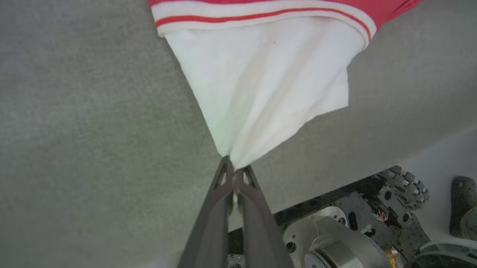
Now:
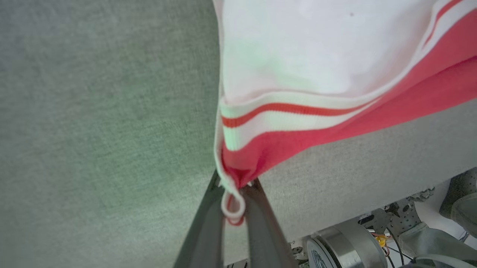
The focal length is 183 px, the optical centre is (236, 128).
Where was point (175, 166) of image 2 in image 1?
[149, 92]
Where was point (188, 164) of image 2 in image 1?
[159, 91]
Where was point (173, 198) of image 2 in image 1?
[147, 127]
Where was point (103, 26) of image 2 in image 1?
out of view
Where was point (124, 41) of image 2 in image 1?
out of view
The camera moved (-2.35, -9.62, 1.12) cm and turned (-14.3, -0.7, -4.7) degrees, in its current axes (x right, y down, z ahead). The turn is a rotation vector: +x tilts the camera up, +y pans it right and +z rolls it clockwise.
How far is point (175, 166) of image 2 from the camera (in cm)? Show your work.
Same point in image 1: (149, 92)
Lens distortion: small
Without the rotation = (149, 92) rotated by (14.3, 0.7, 4.7) degrees = (149, 34)
Disparity in y = 34 - 166 = -132 px
Pixels from centre = 34 - 128 = -94 px
Depth = (focal length * move down - pixels from centre * move ahead) / disparity = (183 * (-9.62) - (-94) * 1.12) / (-132) = (-1760.46 - (-105.28)) / (-132) = -1655.18 / (-132) = 12.5 cm
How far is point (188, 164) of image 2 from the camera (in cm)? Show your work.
Same point in image 1: (159, 91)
Lens distortion: small
Without the rotation = (159, 91) rotated by (14.3, 0.7, 4.7) degrees = (160, 33)
Disparity in y = 33 - 164 = -131 px
Pixels from centre = 33 - 128 = -95 px
Depth = (focal length * move down - pixels from centre * move ahead) / disparity = (183 * (-9.62) - (-95) * 1.12) / (-131) = (-1760.46 - (-106.4)) / (-131) = -1654.06 / (-131) = 12.6 cm
